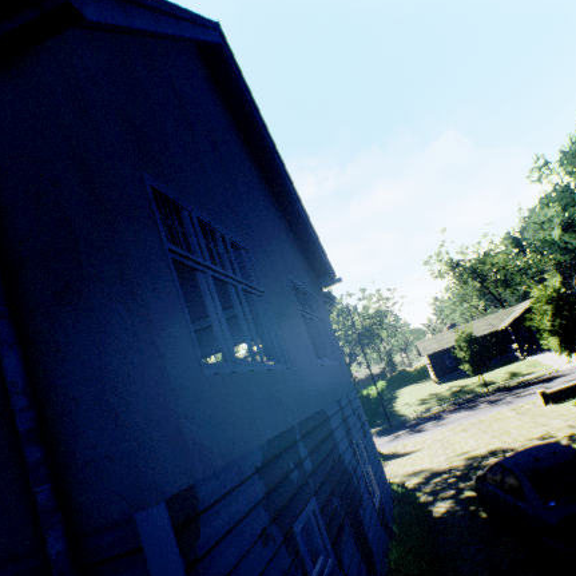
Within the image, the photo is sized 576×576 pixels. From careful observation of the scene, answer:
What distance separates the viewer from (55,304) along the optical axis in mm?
3024

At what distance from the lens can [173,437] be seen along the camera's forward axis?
311 cm

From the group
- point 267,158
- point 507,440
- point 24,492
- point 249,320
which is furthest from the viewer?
point 507,440

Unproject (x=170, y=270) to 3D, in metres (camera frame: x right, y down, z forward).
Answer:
(-1.06, -0.14, 4.15)

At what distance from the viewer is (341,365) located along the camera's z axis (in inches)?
454

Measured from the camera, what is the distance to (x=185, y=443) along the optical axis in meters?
3.21

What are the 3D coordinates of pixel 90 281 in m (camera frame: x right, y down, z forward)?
(-1.28, -0.03, 3.00)

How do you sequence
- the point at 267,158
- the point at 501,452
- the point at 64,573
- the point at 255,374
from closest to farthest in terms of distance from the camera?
1. the point at 64,573
2. the point at 255,374
3. the point at 267,158
4. the point at 501,452

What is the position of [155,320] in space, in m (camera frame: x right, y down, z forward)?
(-1.03, 0.27, 3.55)

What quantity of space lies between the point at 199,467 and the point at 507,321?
54.6 meters

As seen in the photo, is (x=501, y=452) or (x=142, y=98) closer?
(x=142, y=98)

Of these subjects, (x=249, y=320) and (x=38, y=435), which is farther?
(x=249, y=320)

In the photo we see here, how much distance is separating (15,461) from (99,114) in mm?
2898

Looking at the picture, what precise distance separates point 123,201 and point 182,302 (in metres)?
0.98

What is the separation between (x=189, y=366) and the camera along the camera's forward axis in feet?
12.3

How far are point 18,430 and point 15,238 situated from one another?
4.22 ft

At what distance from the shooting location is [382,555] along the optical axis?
762cm

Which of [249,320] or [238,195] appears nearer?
[249,320]

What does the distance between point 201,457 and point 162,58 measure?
5779 mm

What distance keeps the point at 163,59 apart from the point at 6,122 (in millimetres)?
3972

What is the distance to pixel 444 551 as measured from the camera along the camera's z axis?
8.81 m

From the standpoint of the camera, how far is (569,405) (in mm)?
20539

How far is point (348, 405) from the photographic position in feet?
33.4
